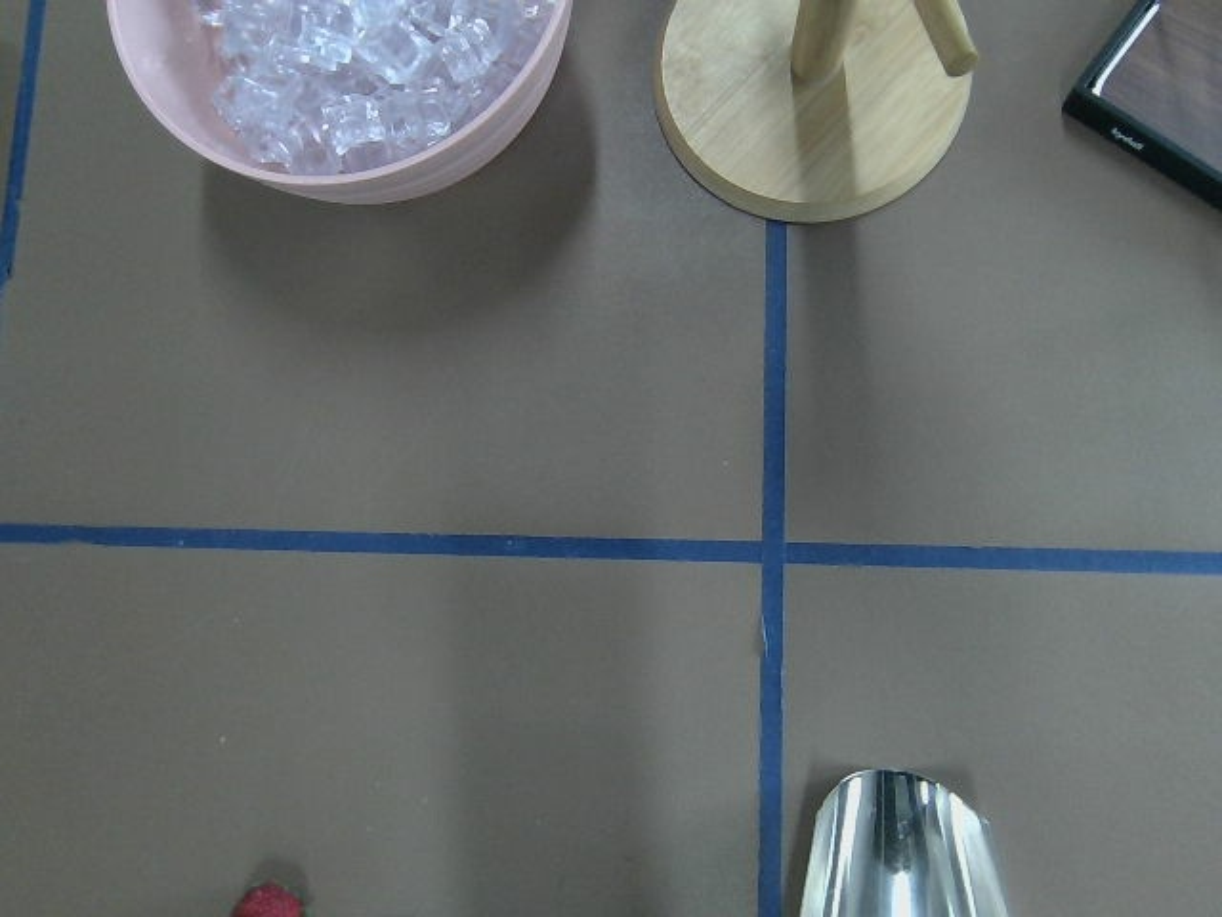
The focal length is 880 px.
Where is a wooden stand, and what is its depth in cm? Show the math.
Pixel: (808, 109)
Edges: (659, 110), (965, 110)
Apparent span = 965 - 659 = 306 px
Actual span ≈ 14.3 cm
Depth = focal length * actual span / apparent span = 880 * 14.3 / 306 = 41.1 cm
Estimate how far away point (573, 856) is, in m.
0.40
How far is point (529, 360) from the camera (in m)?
0.43
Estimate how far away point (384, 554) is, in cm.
42.6
